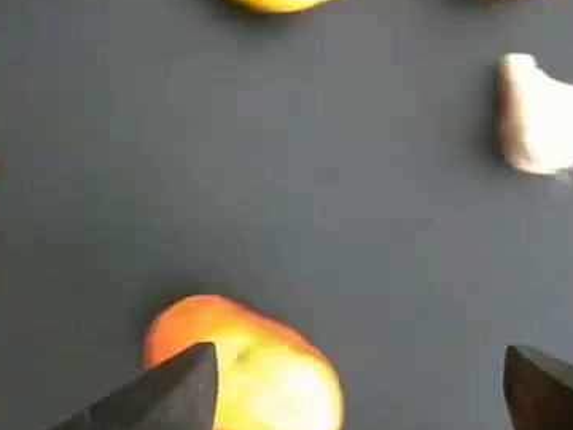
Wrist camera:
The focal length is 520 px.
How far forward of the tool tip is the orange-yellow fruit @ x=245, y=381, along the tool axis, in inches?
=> around 3.0 inches
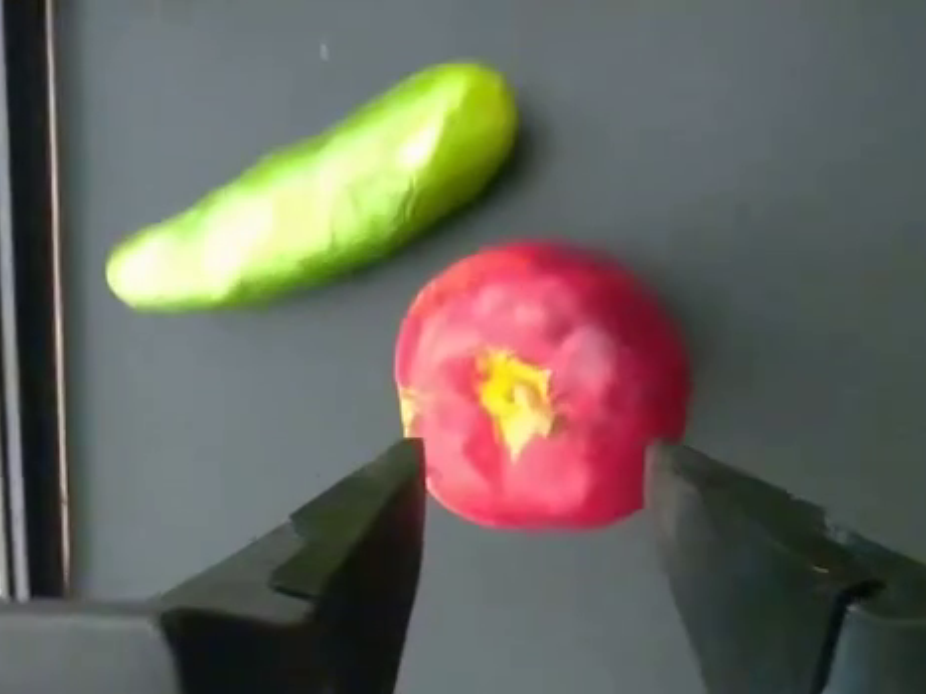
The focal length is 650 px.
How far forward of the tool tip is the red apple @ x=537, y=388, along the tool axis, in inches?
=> around 1.4 inches
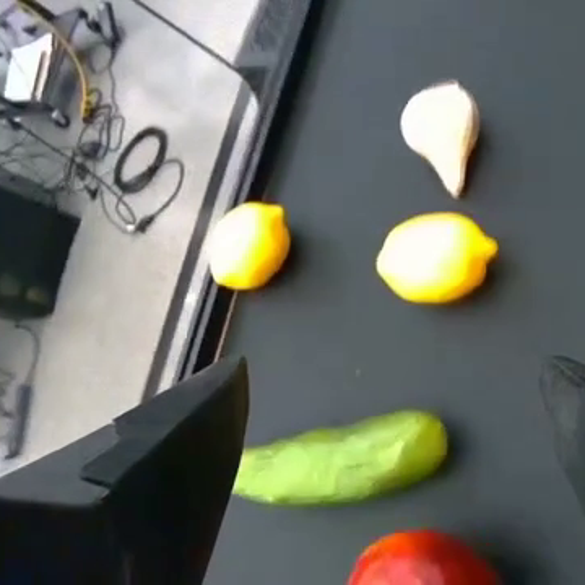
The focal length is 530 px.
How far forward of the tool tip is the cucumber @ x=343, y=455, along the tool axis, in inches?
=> around 6.0 inches
